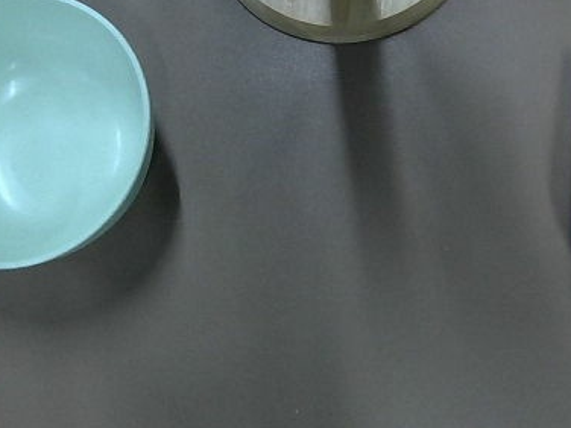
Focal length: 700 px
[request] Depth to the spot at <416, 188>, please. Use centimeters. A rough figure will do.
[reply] 36 cm.
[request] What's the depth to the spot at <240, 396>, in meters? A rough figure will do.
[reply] 0.35 m.
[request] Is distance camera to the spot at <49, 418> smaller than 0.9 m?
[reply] Yes.
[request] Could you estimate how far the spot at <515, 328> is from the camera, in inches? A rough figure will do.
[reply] 13 in.
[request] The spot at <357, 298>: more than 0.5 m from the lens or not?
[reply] No.
